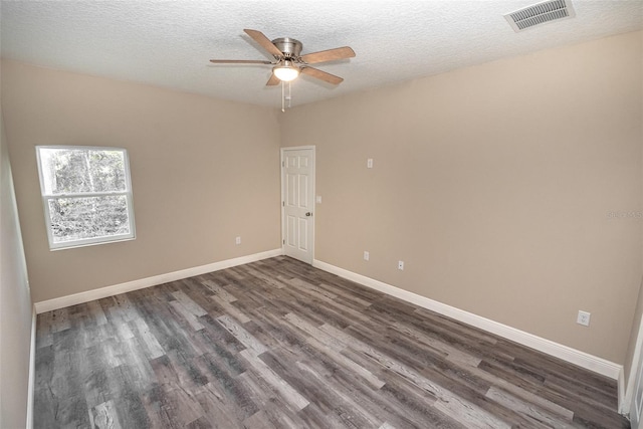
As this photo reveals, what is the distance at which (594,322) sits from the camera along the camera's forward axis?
2379mm

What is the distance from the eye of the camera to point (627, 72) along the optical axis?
2113 millimetres

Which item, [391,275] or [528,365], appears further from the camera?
[391,275]

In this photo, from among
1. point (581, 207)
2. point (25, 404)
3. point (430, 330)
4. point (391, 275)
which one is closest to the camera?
point (25, 404)

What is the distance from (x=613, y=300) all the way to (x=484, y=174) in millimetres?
1424

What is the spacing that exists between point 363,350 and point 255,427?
115cm

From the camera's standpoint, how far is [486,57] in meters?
2.63

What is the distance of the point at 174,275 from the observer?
4.20 metres

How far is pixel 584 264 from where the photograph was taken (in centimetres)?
238

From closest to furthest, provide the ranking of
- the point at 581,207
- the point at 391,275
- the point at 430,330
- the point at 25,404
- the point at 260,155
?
1. the point at 25,404
2. the point at 581,207
3. the point at 430,330
4. the point at 391,275
5. the point at 260,155

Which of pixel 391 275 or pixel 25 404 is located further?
pixel 391 275

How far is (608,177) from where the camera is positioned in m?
2.22

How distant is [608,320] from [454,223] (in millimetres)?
1414

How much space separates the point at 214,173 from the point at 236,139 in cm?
67

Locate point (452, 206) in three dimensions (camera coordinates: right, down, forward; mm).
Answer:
(1431, -88, 3105)

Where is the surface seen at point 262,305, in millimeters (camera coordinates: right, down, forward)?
(-719, 1118, 3479)

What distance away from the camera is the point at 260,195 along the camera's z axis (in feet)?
16.6

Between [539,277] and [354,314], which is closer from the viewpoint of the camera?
[539,277]

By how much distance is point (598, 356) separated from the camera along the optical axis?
2.39 metres

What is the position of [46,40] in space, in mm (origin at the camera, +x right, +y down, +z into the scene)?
(-2282, -1444, 2363)

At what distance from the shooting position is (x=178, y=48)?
2500 mm

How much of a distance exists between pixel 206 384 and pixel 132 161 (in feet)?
9.54

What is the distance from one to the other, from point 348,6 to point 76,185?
355 centimetres
